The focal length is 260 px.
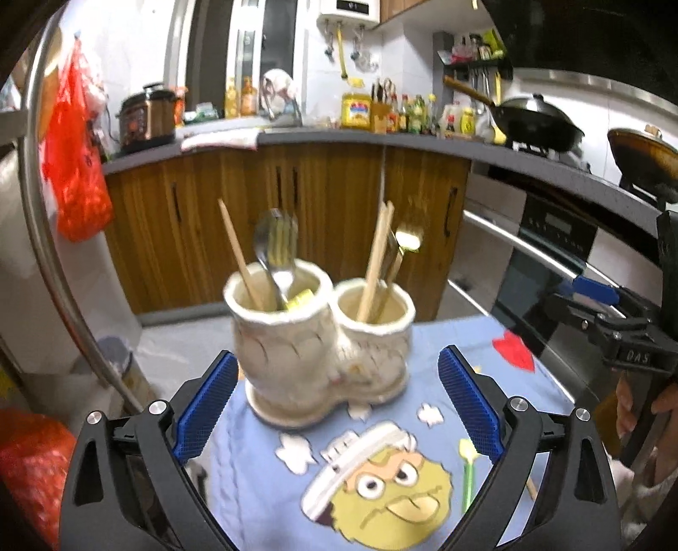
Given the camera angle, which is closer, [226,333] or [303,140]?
[303,140]

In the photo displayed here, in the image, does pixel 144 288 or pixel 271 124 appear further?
pixel 271 124

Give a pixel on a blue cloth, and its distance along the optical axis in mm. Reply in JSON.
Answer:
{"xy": [271, 475], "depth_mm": 193}

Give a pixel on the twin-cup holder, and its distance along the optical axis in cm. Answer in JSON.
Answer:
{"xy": [322, 339], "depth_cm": 20.0}

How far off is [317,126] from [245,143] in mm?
599

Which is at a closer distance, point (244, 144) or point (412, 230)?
point (412, 230)

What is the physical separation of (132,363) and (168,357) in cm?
40.0

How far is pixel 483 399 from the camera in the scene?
7.3 cm

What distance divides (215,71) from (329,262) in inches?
54.34

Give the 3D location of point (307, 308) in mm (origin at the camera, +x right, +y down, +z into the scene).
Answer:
(-23, 20, 180)

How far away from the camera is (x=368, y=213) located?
1.127m

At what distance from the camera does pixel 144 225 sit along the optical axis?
31.64 inches

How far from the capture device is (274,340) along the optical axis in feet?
0.591

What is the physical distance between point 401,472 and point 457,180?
71.3cm

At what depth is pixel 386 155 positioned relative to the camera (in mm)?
991

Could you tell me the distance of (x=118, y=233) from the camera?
76.4 centimetres

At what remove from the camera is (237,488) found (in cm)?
17.3

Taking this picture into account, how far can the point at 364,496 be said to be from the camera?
18.1 cm

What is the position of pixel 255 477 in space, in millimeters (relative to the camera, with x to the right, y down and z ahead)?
(-80, 189, 188)
